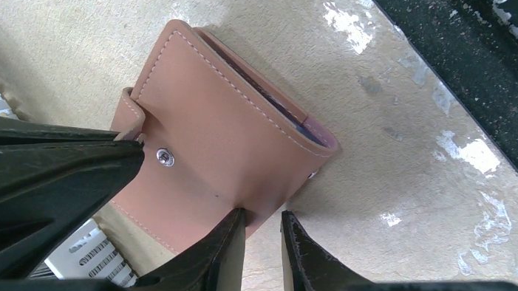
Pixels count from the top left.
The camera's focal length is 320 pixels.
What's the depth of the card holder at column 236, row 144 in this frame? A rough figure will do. 13 centimetres
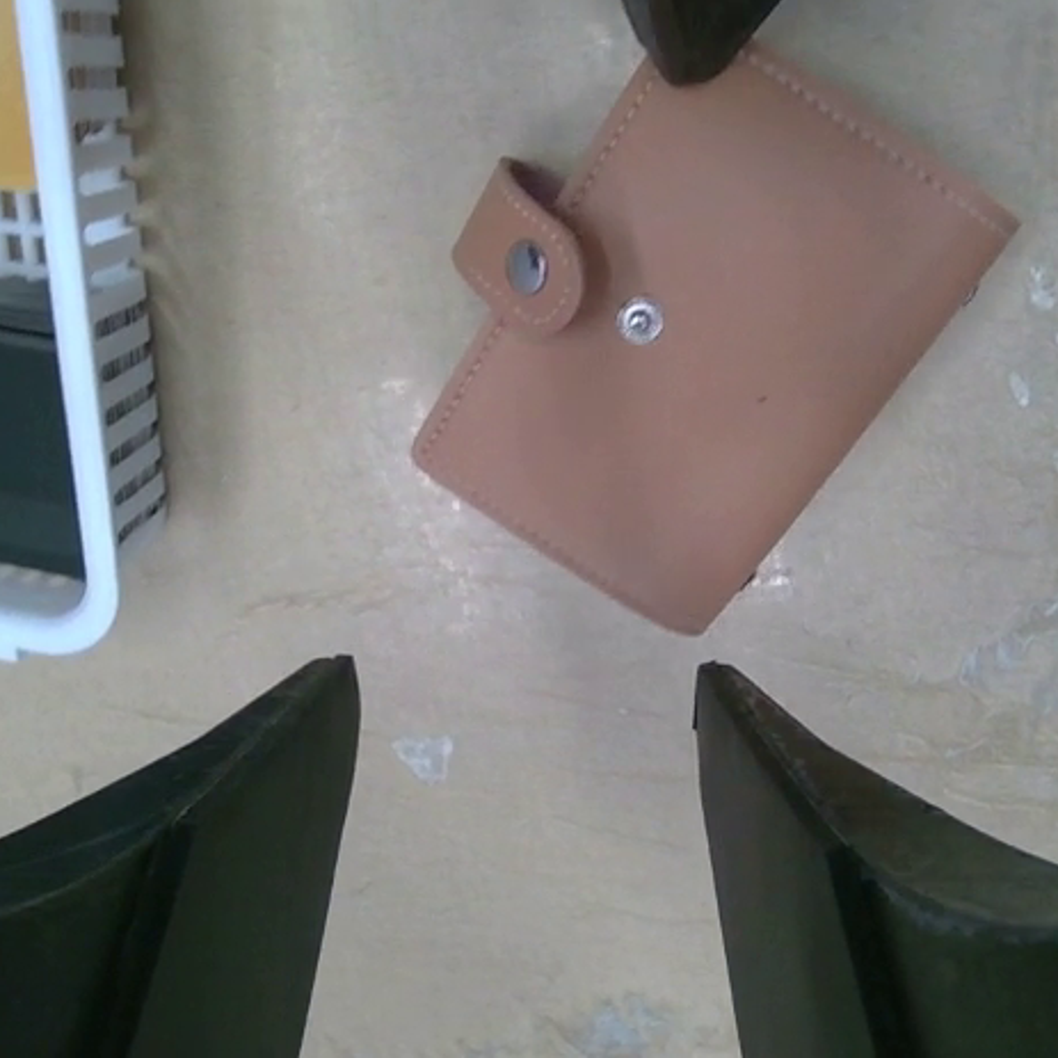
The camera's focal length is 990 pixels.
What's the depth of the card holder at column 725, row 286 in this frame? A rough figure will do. 19 centimetres
